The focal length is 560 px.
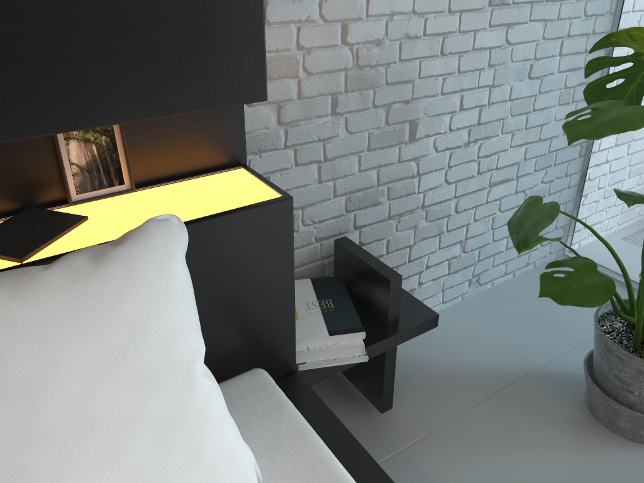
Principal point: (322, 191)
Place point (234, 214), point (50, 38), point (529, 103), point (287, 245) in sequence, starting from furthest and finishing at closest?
point (529, 103)
point (287, 245)
point (234, 214)
point (50, 38)

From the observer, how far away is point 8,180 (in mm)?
1000

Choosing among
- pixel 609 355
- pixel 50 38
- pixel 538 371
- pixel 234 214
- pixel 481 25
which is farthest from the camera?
pixel 538 371

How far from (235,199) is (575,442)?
115cm

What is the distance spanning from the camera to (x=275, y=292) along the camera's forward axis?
45.3 inches

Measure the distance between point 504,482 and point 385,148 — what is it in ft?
3.00

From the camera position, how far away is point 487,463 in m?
1.43

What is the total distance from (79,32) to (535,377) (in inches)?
62.0

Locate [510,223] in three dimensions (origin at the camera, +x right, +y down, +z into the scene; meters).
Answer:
(0.47, 0.08, 1.38)

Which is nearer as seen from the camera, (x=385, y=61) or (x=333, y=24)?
(x=333, y=24)

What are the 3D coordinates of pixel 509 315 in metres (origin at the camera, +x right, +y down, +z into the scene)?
(0.68, 0.45, 2.00)

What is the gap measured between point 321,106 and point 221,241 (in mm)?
531

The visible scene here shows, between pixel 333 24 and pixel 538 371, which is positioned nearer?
pixel 333 24

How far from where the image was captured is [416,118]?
162 centimetres

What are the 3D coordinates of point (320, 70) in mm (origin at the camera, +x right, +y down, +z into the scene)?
(-4, -301, 1380)

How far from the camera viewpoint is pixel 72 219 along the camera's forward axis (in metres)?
0.98

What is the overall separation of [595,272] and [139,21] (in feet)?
4.36

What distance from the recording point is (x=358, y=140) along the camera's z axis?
5.01 feet

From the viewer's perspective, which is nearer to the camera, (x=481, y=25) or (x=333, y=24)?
(x=333, y=24)

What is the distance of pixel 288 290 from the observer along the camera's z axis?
117 centimetres

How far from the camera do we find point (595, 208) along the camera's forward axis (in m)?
2.24

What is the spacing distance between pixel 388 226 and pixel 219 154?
27.0 inches

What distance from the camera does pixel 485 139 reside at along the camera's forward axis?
1.83 meters
